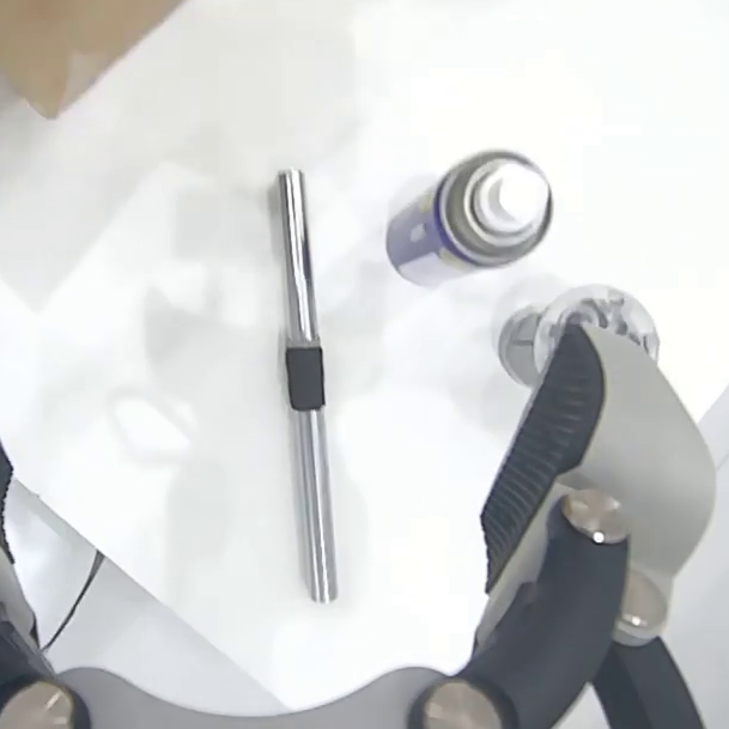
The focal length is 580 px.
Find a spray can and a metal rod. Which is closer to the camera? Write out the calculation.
Spray can: pixel (467, 214), depth: about 21.5 cm
Metal rod: pixel (308, 384), depth: about 29.5 cm
Depths: 21.5 < 29.5
Closer: spray can
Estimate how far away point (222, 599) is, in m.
0.305
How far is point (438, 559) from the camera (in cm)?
30.8
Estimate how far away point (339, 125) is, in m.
0.313
